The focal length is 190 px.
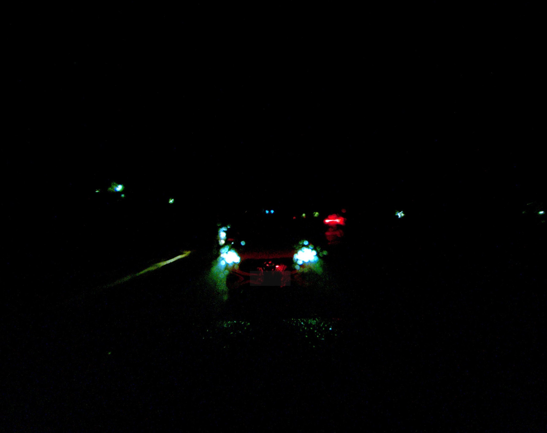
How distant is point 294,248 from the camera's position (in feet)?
12.8

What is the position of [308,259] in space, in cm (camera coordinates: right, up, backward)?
(65, -78, -364)

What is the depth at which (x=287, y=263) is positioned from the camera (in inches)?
131

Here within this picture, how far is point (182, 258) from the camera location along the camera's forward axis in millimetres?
8110

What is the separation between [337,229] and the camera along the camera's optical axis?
72.5 feet

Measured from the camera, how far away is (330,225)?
19296 mm

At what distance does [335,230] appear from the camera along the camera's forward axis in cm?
1902

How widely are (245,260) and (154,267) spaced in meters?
4.68

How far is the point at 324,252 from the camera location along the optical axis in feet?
28.6

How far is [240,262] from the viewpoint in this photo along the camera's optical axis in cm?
343

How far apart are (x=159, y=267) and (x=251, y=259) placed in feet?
15.5

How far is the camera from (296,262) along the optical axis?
3.32 m

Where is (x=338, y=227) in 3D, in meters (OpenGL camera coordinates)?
(6.29, -0.89, -18.97)

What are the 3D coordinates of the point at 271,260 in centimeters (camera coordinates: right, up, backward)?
(-6, -73, -340)
